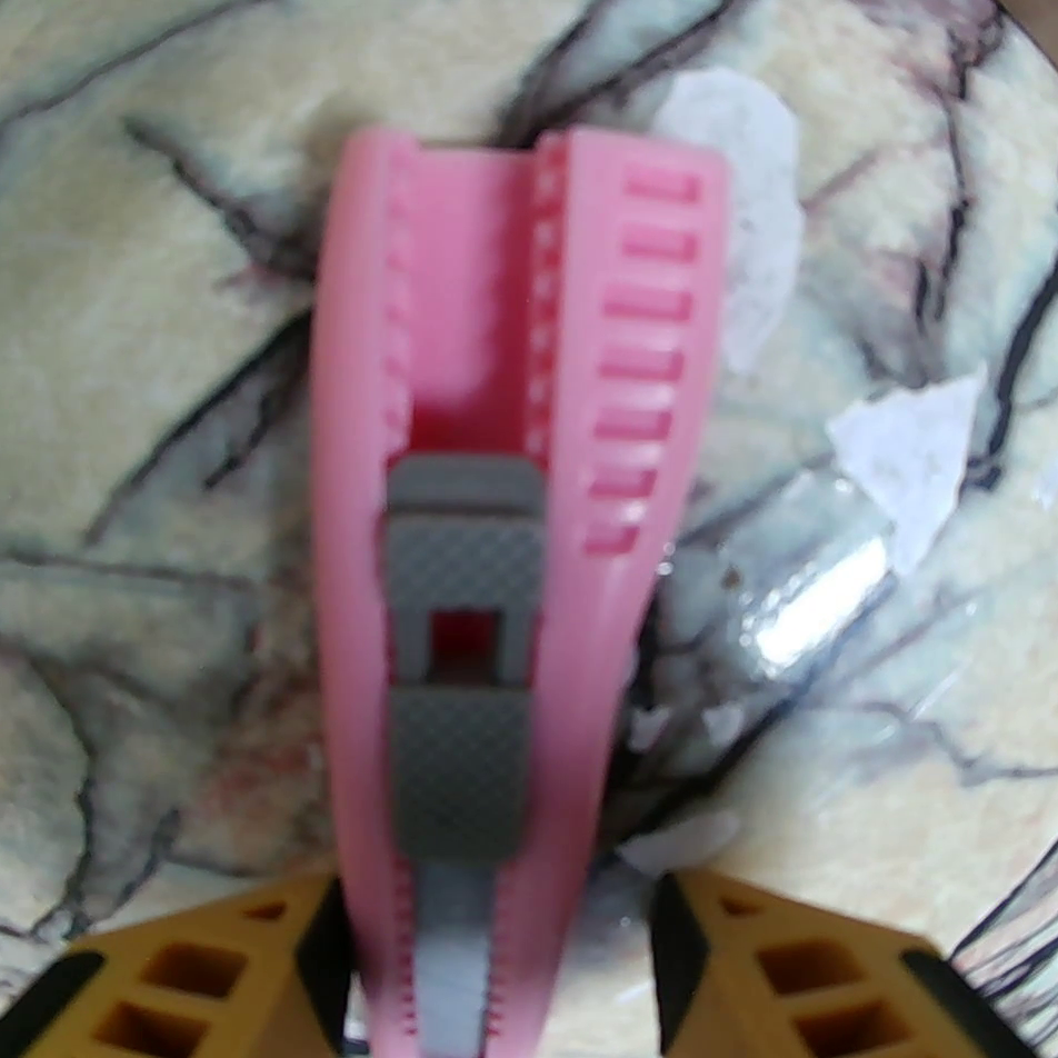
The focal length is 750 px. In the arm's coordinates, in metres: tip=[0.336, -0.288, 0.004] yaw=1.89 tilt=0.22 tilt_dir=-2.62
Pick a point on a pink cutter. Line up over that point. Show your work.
Pink cutter: at (517, 337)
Spot straight below the gripper: (464, 880)
Gap right in the picture: about 0.006 m
Gap up in the picture: about 0.068 m
Picture right, in the arm's axes = (cos(yaw), sin(yaw)) = (cos(1.89), sin(1.89)) = (-0.314, 0.949)
Picture up, in the arm's axes = (-sin(yaw), cos(yaw)) = (-0.949, -0.314)
Move = gap right * picture right + gap up * picture up = 0.006 * (-0.314, 0.949) + 0.068 * (-0.949, -0.314) = (-0.066, -0.016) m
Target = tip + move = (0.336, -0.288) + (-0.066, -0.016) = (0.270, -0.304) m
Length of the move = sqrt((-0.066)^2 + (-0.016)^2) = 0.068 m
Lined up before moving (within 0.02 m)? 0.068 >= 0.02, so no
